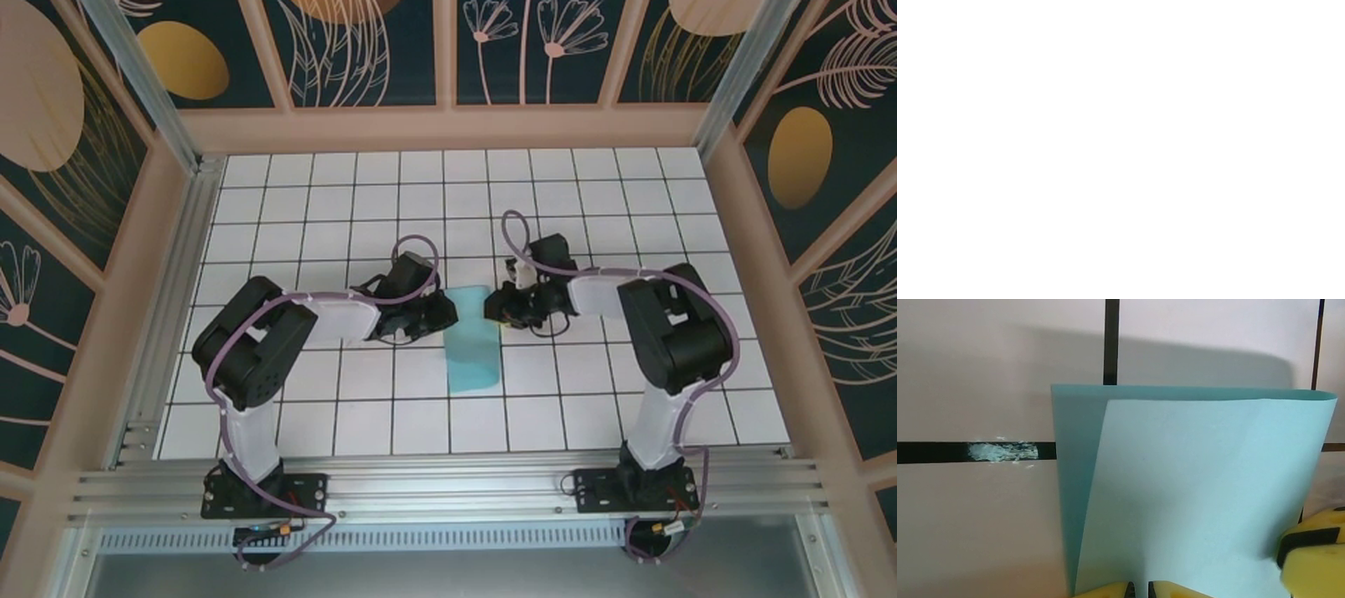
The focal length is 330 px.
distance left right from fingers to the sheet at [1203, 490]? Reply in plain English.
To be in line with the sheet at [1203, 490], the fingertips should slide 2.0 centimeters to the right.

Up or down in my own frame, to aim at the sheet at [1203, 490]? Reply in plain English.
Seen from the hand camera, aiming at the sheet at [1203, 490] calls for a shift up.

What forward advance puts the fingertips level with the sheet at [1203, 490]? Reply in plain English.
The fingertips would draw level with the sheet at [1203, 490] after a forward move of 2.1 centimeters.

